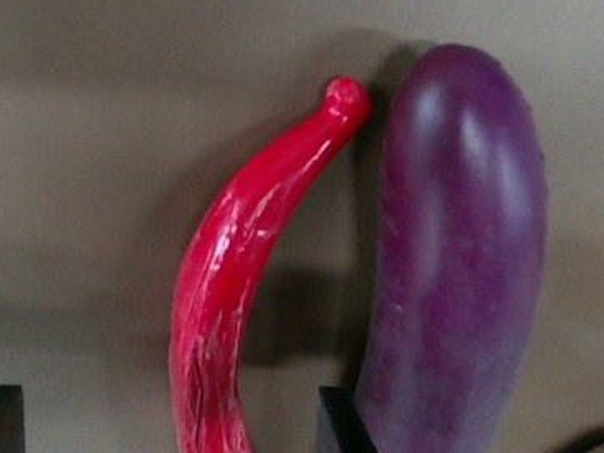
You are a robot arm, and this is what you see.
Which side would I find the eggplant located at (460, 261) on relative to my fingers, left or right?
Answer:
Right.
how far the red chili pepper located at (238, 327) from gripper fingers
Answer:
2.8 centimetres.
